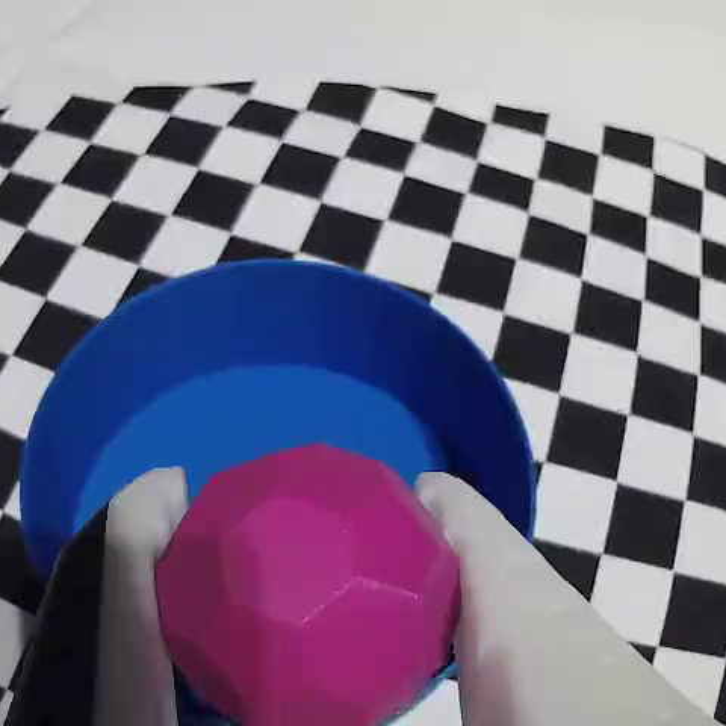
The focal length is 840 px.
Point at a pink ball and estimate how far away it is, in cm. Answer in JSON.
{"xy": [306, 575], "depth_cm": 8.3}
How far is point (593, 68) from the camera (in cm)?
29.4
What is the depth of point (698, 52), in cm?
30.9
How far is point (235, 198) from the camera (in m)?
0.246
